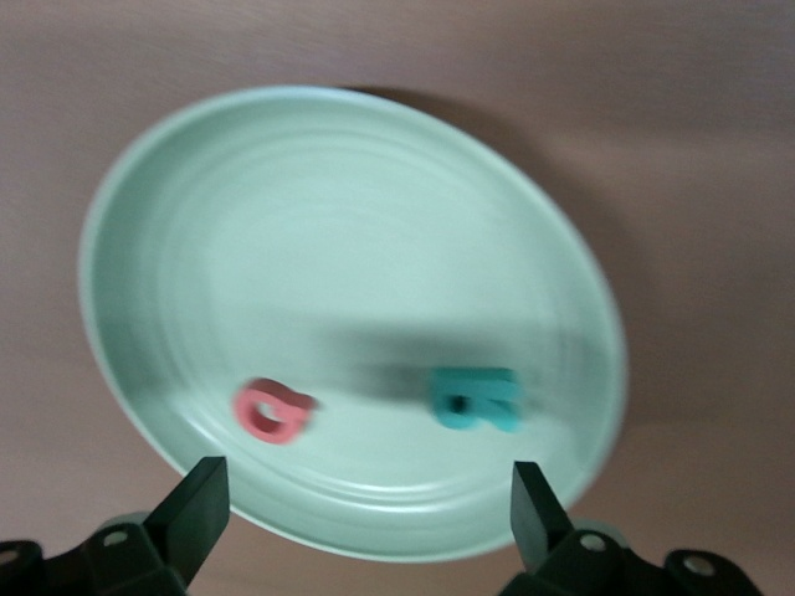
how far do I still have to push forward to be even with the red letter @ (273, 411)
5 centimeters
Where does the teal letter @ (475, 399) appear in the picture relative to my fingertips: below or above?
above
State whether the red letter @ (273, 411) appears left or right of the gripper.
left
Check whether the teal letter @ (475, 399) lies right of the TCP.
yes
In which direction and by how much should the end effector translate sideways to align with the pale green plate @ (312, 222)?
left: 2 centimeters
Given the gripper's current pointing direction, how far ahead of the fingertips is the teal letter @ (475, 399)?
2 centimeters
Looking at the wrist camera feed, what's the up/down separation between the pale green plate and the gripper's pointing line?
up: 9 centimeters
